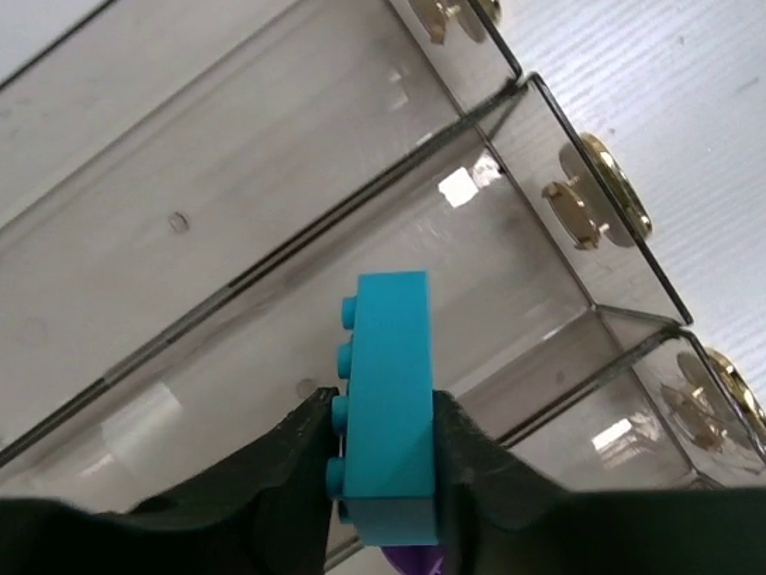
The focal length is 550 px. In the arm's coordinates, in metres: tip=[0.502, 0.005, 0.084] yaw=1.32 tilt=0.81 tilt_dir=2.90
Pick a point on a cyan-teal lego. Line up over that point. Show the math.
Cyan-teal lego: pixel (385, 479)
Going straight down, the gripper lands at: (380, 400)
Offset right in the picture ≈ 0.003 m
Offset up in the picture ≈ -0.012 m
Picture right, in the arm's axes = (cos(yaw), sin(yaw)) = (cos(1.32), sin(1.32)) = (0.248, 0.969)
Picture up, in the arm's axes = (-sin(yaw), cos(yaw)) = (-0.969, 0.248)
Move = offset right · picture right + offset up · picture up = 0.003 · (0.248, 0.969) + (-0.012) · (-0.969, 0.248) = (0.012, 0.000) m
New position = tip + move = (0.502, 0.005) + (0.012, 0.000) = (0.514, 0.005) m
Length of the move = √(0.012² + 0.000²) = 0.012 m
Lined up before the move (within 0.02 m)? 0.012 < 0.02, so yes
